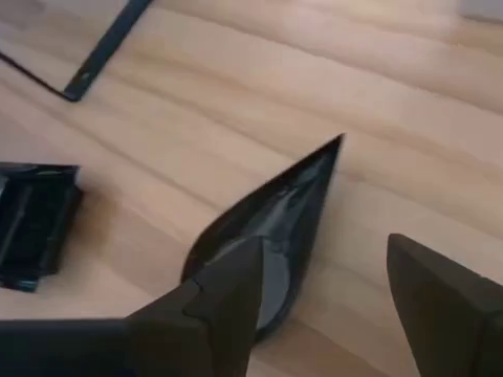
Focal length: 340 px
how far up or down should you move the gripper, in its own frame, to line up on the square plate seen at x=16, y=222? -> down by 2.2 centimeters
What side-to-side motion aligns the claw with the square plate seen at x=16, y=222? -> left by 15.8 centimeters
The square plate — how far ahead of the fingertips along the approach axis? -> 6.5 centimeters
